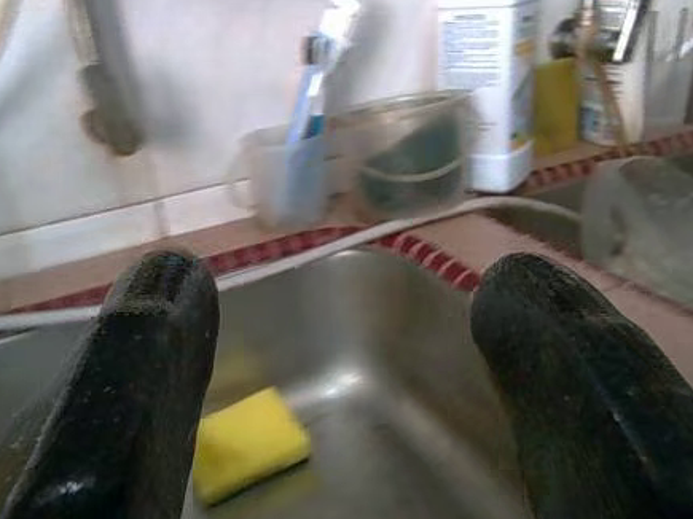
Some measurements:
Checking: how far is the spot at column 230, row 473 from the yellow sponge at column 250, row 441 (cm)? Number only.
3.0

The spot at column 230, row 473 closer than 30 cm to the lens? Answer yes or no.
no

Is the yellow sponge at column 250, row 441 less than 20 cm out from the lens? Answer yes or no.
no

